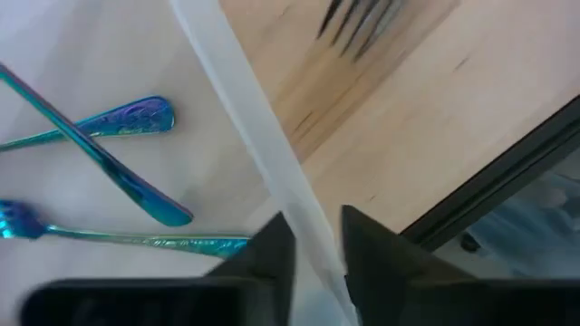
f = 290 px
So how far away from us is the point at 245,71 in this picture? 13.2 cm
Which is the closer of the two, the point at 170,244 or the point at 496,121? the point at 496,121
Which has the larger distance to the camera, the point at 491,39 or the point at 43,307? the point at 491,39
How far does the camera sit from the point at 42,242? 18.1 cm
